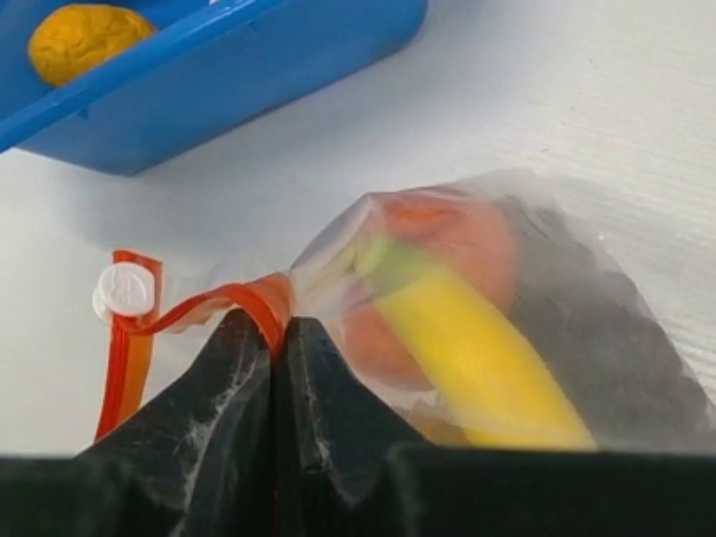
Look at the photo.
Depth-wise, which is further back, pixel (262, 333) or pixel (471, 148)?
Pixel (471, 148)

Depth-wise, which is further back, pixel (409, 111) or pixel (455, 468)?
Pixel (409, 111)

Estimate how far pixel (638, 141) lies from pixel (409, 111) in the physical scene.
12.6 centimeters

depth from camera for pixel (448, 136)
43.2 centimeters

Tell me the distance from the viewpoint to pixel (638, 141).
38.9 centimeters

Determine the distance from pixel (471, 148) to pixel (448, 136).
1.7 centimeters

